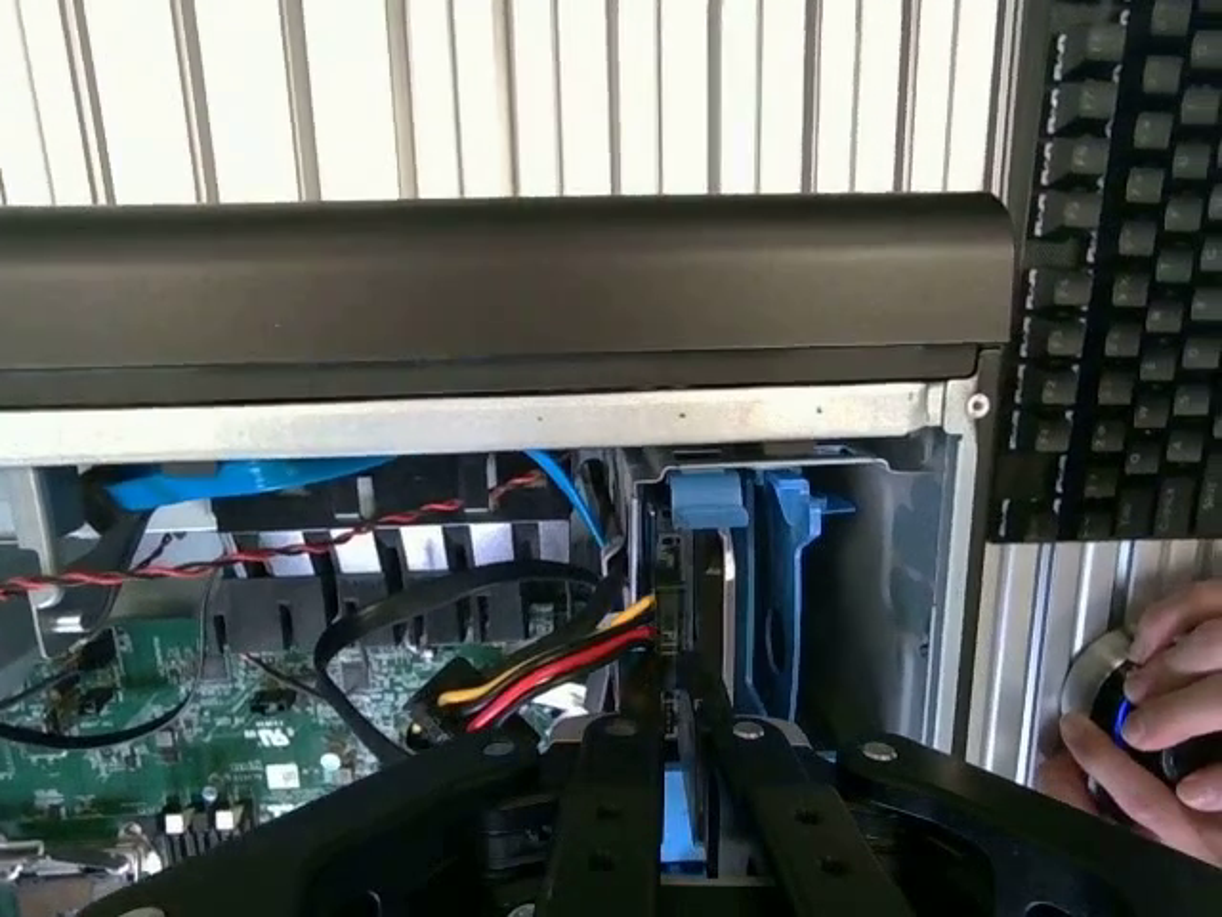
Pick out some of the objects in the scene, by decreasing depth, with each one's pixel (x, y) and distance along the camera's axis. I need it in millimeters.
green circuit board: [231, 747], 326 mm
black keyboard: [1112, 421], 299 mm
blue plastic drive bracket: [789, 518], 193 mm

